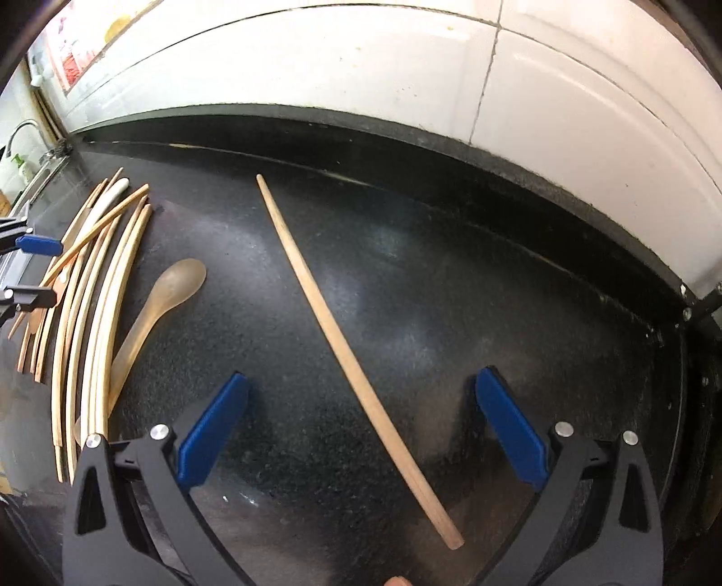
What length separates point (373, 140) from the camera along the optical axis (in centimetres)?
13.4

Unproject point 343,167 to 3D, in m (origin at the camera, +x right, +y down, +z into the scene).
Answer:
(-0.013, -0.080, 0.160)

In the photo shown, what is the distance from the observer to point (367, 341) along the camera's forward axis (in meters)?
0.121

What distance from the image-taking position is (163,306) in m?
0.124

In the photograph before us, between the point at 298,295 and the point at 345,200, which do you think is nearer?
the point at 298,295

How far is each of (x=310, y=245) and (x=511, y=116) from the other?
12.5cm

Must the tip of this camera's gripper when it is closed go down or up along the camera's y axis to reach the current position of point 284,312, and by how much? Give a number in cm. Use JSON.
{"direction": "up", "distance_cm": 2.8}

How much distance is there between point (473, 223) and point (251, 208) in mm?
136

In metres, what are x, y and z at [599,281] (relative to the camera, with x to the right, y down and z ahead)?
(0.146, -0.009, 0.124)

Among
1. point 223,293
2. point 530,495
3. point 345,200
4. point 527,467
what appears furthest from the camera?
point 345,200

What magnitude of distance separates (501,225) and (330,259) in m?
0.097

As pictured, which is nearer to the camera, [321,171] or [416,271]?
[416,271]

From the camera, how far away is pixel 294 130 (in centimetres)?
15.0

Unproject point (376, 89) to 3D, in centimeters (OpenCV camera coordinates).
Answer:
(0.7, -11.2, 12.0)

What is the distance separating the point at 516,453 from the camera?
0.070m

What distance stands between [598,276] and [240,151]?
0.272m

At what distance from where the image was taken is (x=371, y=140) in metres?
0.135

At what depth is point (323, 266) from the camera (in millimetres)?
139

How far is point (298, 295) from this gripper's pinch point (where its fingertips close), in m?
0.049

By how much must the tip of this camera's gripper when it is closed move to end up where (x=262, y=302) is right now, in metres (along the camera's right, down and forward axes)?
(-0.051, -0.033, 0.001)

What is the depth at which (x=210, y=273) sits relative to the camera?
0.454ft

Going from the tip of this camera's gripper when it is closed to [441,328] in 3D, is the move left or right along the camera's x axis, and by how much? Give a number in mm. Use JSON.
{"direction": "right", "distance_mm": 35}

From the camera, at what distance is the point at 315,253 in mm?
143

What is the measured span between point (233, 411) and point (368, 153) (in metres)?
0.146

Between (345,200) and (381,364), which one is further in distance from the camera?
(345,200)

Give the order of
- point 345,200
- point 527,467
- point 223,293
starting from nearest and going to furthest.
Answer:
point 527,467 → point 223,293 → point 345,200

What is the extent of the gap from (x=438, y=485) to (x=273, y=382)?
0.085 metres
